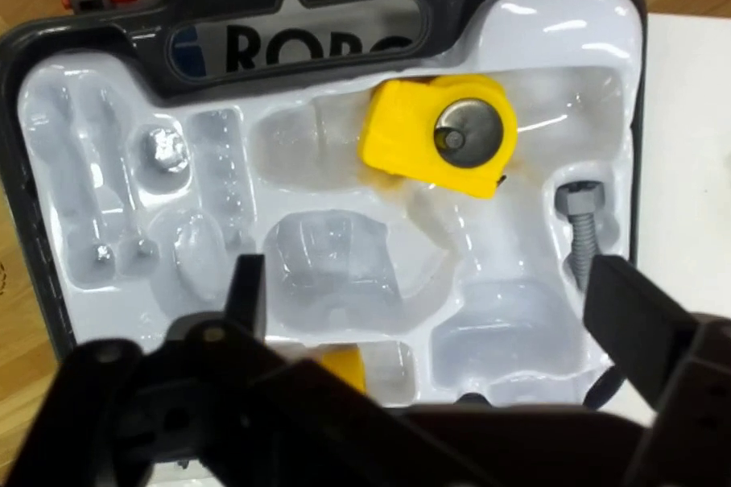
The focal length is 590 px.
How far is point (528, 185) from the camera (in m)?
0.272
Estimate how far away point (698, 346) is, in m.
0.111
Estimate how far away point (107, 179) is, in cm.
27.7
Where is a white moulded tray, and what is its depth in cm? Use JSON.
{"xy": [419, 273], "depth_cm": 29.3}
